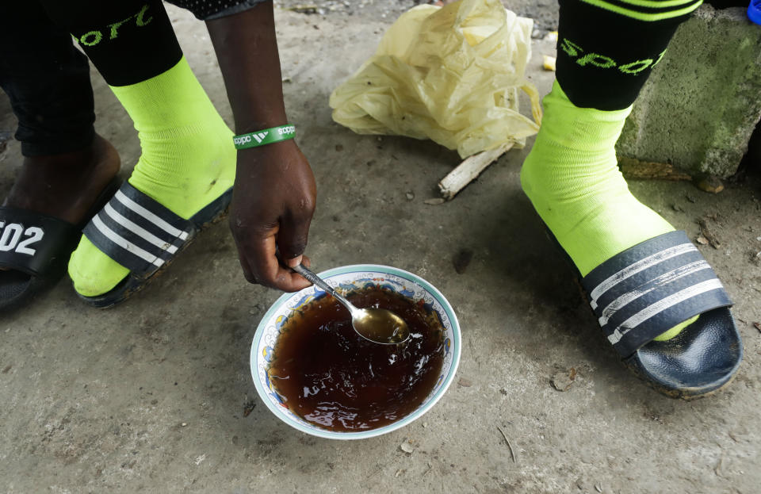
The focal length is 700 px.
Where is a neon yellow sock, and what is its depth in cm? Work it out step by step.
Location: (585, 185)
Endpoints: (547, 95), (656, 338)
Size in pixels = √((656 - 547)² + (338 - 95)²) = 266 px
Physical size ≈ 26.5 cm
Depth = focal length · physical size / size in pixels = 700 · 26.5 / 266 = 69.7 cm
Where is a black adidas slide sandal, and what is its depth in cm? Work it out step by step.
Location: (662, 306)
Endpoints: (621, 254), (719, 387)
Size in pixels = √((719 - 621)² + (387 - 254)²) = 165 px
Physical size ≈ 15.1 cm
Depth = focal length · physical size / size in pixels = 700 · 15.1 / 165 = 64.1 cm
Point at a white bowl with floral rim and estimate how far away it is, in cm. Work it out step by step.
Location: (349, 285)
Endpoints: (252, 369), (453, 310)
Size in pixels = √((453 - 252)² + (369 - 310)²) = 209 px
Physical size ≈ 19.3 cm
Depth = focal length · physical size / size in pixels = 700 · 19.3 / 209 = 64.6 cm
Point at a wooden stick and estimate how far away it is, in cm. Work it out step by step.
Location: (469, 170)
Endpoints: (441, 191), (512, 143)
Size in pixels = √((512 - 441)² + (191 - 143)²) = 86 px
Physical size ≈ 10.5 cm
Depth = focal length · physical size / size in pixels = 700 · 10.5 / 86 = 85.5 cm
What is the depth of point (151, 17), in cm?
66.8
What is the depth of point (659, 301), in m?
0.631
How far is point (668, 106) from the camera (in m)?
0.776
